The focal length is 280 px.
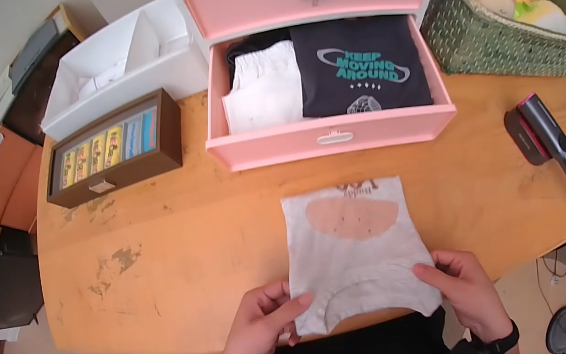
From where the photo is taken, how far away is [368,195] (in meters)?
0.380

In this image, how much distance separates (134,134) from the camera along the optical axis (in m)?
0.434

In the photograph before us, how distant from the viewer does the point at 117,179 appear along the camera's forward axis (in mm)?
406

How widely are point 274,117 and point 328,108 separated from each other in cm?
7.6

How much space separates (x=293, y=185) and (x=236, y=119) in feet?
0.411

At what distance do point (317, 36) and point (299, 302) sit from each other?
349 mm

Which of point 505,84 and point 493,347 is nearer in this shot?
point 493,347

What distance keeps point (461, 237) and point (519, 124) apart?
0.234 metres

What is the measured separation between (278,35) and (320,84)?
14.5 centimetres

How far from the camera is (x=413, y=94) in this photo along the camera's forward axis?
0.341m

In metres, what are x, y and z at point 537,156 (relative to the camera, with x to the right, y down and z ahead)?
(0.437, -0.046, 0.342)

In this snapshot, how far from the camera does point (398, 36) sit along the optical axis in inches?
14.48

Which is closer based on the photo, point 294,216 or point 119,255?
point 294,216

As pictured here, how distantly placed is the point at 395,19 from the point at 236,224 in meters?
0.402

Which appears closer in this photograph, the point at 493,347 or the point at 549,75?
the point at 493,347

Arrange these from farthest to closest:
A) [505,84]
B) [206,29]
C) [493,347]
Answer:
[505,84], [206,29], [493,347]

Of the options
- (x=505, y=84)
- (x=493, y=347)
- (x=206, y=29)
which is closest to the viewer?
(x=493, y=347)

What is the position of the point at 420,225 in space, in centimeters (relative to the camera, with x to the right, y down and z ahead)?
(19.6, 6.9, 36.8)

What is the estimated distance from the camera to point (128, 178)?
0.410 m

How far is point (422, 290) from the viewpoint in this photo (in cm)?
28.3

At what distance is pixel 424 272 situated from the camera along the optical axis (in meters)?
0.277

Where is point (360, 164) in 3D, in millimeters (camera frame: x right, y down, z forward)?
(115, -19, 407)

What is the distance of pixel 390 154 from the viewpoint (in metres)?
0.405
